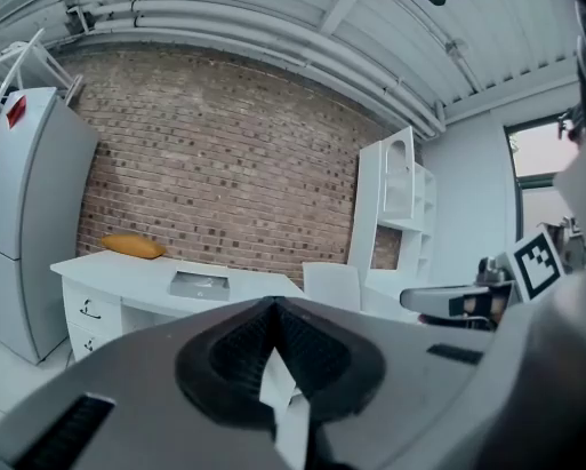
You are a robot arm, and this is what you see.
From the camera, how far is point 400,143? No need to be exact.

About 117 cm

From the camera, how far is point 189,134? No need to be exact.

About 96 cm

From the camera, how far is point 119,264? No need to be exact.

About 62 cm

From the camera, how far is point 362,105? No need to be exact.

About 158 cm

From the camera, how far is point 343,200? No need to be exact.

About 152 cm

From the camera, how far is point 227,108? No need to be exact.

About 104 cm

